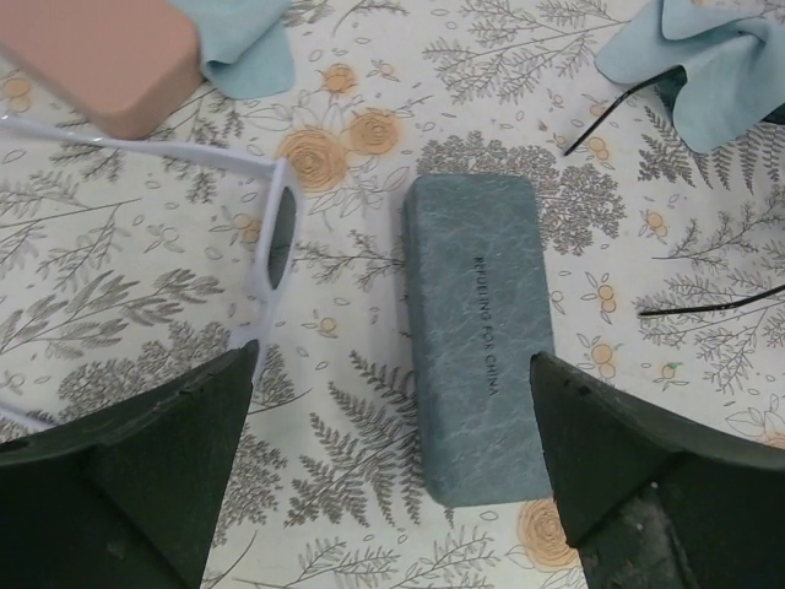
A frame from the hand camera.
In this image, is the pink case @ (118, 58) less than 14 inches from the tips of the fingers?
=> yes
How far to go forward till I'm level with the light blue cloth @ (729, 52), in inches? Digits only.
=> 9
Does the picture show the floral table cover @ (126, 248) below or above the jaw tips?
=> above
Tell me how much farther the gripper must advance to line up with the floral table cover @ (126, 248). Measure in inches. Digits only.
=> 4
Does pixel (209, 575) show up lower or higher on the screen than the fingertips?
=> lower
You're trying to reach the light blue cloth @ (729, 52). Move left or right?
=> right
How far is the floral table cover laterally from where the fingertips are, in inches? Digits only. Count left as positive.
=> 5
